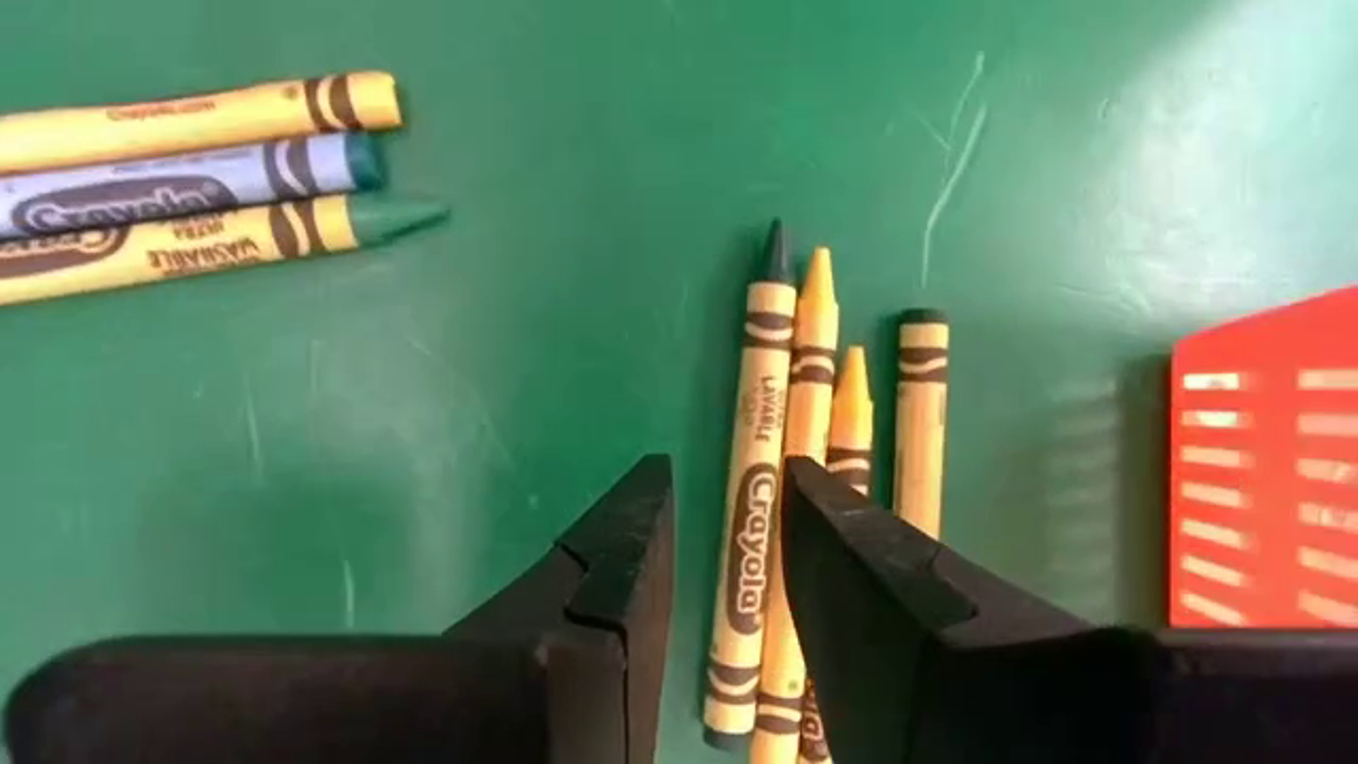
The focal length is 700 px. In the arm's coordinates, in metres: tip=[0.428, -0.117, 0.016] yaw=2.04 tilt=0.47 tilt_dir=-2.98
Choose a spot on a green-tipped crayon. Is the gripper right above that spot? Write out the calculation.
Green-tipped crayon: pixel (756, 521)
Where the gripper would land: (723, 489)
Gap right in the picture ≈ 0.005 m
Gap up in the picture ≈ -0.005 m
Picture right, in the arm's axes = (cos(yaw), sin(yaw)) = (cos(2.04), sin(2.04)) = (-0.452, 0.892)
Picture up, in the arm's axes = (-sin(yaw), cos(yaw)) = (-0.892, -0.452)
Move = gap right × picture right + gap up × picture up = 0.005 × (-0.452, 0.892) + (-0.005) × (-0.892, -0.452) = (0.002, 0.007) m
Goal = tip + move = (0.428, -0.117) + (0.002, 0.007) = (0.430, -0.110) m
Length of the move = √(0.002² + 0.007²) = 0.007 m
Lined up (within 0.02 m)? 0.007 < 0.02, so yes
